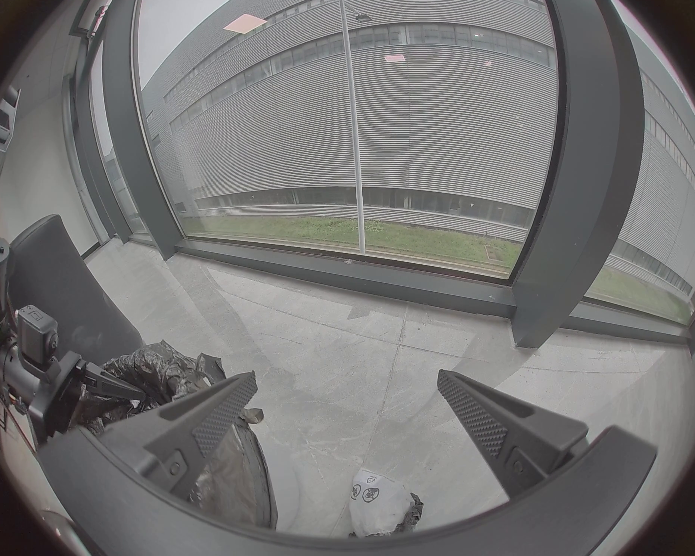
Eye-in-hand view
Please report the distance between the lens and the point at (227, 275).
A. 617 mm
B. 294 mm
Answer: A
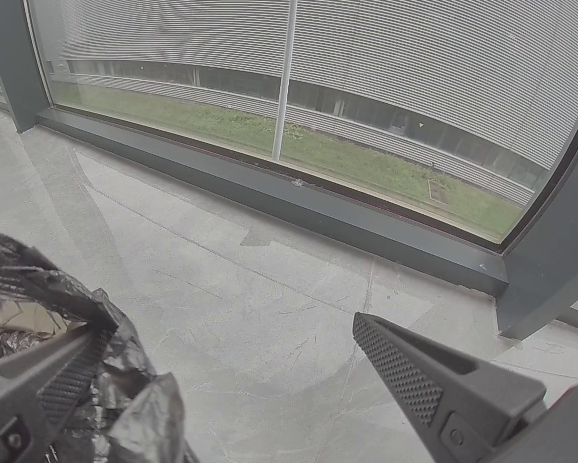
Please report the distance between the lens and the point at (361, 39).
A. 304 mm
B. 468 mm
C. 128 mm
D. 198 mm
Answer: A
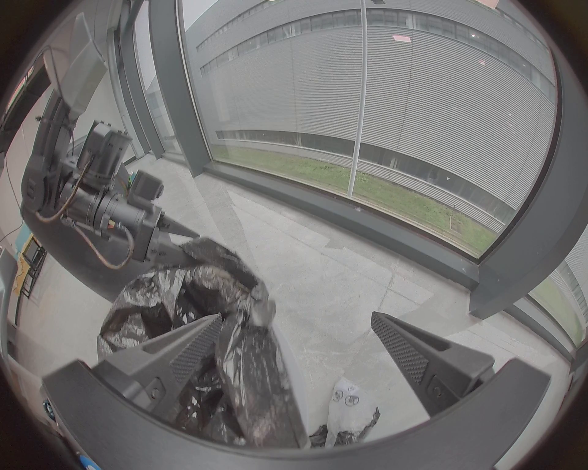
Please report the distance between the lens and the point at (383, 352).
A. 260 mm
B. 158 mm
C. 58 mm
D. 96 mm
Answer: A
